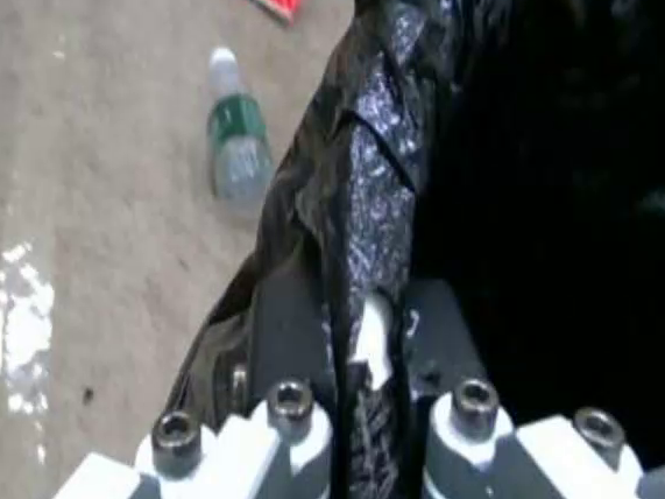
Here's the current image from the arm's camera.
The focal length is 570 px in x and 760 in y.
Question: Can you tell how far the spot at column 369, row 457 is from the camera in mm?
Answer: ~96 mm

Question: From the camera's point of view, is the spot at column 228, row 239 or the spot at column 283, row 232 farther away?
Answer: The spot at column 228, row 239

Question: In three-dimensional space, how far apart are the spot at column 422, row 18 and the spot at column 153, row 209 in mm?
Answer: ~469 mm

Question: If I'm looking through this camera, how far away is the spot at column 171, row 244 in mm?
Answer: ~544 mm

